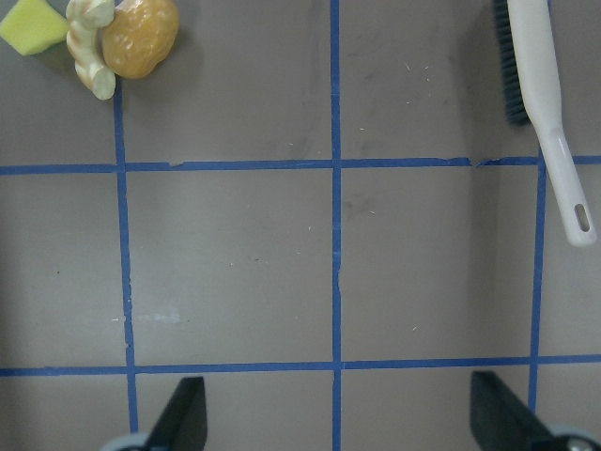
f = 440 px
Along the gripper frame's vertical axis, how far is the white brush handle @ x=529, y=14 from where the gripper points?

The gripper should go 0.239 m up.

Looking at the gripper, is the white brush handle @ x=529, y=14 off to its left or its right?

Right, I think.

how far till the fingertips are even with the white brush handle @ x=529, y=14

The white brush handle @ x=529, y=14: 0.299 m.

